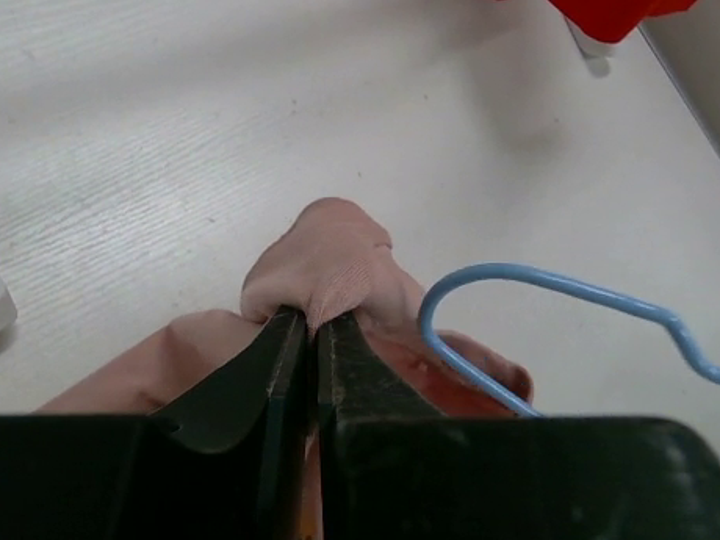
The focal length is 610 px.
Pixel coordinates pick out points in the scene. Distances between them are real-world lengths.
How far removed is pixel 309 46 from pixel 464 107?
0.397 ft

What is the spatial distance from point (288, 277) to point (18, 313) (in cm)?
17.4

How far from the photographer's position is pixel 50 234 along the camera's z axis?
281 millimetres

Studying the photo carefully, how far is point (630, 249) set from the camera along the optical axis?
19.00 inches

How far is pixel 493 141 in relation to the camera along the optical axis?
43.8 cm

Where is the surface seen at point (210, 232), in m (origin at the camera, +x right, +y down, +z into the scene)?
(-0.079, -0.020, 0.320)

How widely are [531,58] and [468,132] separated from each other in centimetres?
10.7

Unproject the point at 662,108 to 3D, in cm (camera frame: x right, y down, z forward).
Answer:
(27.4, -14.6, 55.5)

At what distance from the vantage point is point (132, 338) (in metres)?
0.29

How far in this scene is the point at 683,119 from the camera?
1.863ft

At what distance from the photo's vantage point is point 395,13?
423mm

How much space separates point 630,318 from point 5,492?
0.48m

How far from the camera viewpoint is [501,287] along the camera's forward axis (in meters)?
0.41

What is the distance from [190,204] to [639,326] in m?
0.34

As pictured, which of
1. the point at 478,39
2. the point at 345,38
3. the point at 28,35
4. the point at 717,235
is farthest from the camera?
the point at 717,235

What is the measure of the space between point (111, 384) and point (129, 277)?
54 mm

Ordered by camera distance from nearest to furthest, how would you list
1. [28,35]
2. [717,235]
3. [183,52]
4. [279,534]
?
[279,534]
[28,35]
[183,52]
[717,235]

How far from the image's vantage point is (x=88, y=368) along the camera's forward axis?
0.904 feet

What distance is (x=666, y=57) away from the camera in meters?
0.61

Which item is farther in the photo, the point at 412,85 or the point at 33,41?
the point at 412,85

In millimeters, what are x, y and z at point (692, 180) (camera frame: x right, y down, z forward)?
(296, -80, 549)

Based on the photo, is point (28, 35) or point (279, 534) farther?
point (28, 35)

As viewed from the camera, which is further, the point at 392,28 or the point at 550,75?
the point at 550,75
